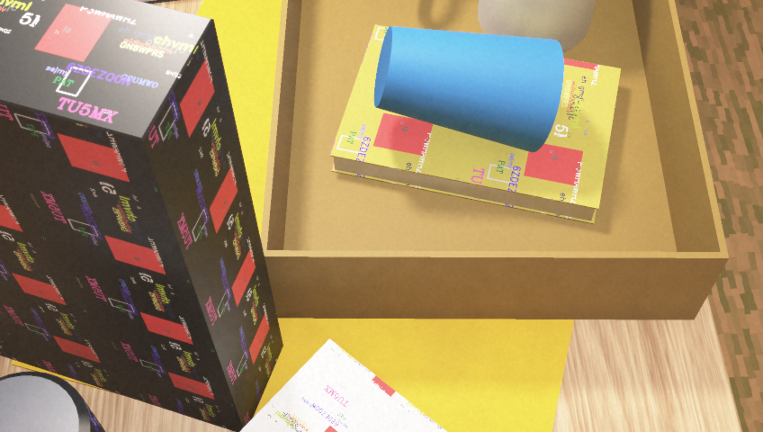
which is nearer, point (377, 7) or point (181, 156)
point (181, 156)
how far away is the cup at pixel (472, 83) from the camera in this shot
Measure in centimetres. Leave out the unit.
59.2
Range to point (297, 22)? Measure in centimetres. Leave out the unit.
71.8
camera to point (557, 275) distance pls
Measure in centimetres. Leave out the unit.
56.2
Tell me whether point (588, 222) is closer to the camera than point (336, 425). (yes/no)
no
